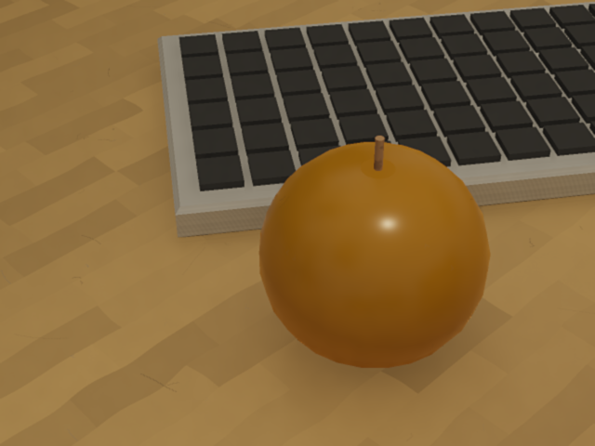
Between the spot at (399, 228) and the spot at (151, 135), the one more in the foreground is the spot at (399, 228).
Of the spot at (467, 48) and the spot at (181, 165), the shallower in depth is the spot at (181, 165).
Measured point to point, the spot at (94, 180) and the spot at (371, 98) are 4 inches apart.
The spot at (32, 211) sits 14 inches from the camera.
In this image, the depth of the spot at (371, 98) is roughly 15 inches.
